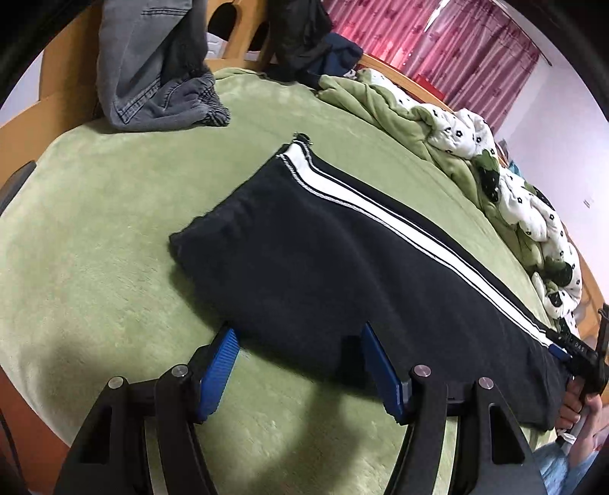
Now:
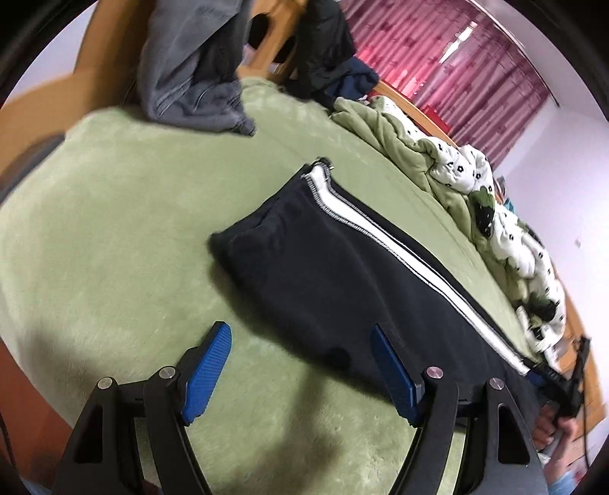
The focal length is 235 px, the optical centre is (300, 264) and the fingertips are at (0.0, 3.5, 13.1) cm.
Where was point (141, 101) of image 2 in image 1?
[104, 113]
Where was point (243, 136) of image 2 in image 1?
[216, 126]
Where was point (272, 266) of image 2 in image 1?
[233, 260]
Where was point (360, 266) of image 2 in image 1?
[346, 247]
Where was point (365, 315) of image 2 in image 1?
[355, 299]
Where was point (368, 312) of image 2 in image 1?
[358, 297]
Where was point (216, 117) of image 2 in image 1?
[184, 112]
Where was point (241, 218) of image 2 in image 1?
[207, 212]
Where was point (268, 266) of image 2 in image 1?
[227, 258]
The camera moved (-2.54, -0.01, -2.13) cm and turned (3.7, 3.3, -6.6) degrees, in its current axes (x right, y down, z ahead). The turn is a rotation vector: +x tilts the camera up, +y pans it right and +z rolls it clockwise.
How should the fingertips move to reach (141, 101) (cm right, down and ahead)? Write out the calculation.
In image 1: (104, 113)
Lens distortion: too large to triangulate
Estimated depth ~ 15.7 cm
Right of the camera ~ -16.7 cm
Down from the camera ~ -17.0 cm
From the fingertips = (right, down, depth) - fingertips = (-16.7, -17.0, 15.7) - (0.0, 3.5, 13.1) = (-16.7, -20.5, 2.6) cm
Would closing now pinch that exact spot? no
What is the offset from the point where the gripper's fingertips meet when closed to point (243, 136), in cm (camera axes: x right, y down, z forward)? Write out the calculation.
In image 1: (216, 126)
Lens distortion: too large to triangulate
Estimated depth ~ 27.5 cm
Right of the camera ~ -7.7 cm
Down from the camera ~ -17.2 cm
From the fingertips = (right, down, depth) - fingertips = (-7.7, -17.2, 27.5) - (0.0, 3.5, 13.1) = (-7.7, -20.7, 14.4) cm
Would closing now pinch that exact spot? no
